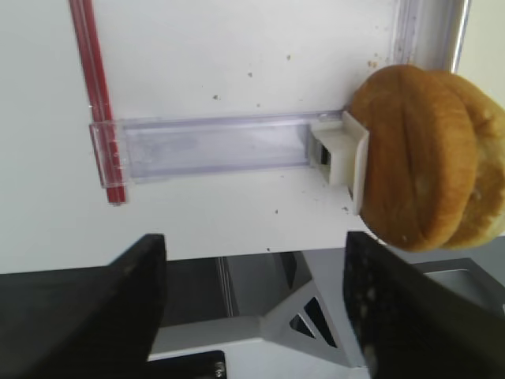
gripper-frame offset to the red plastic strip, in m? Format: JSON Positive means right and down and forward. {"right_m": -0.08, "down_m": -0.03, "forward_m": 0.11}
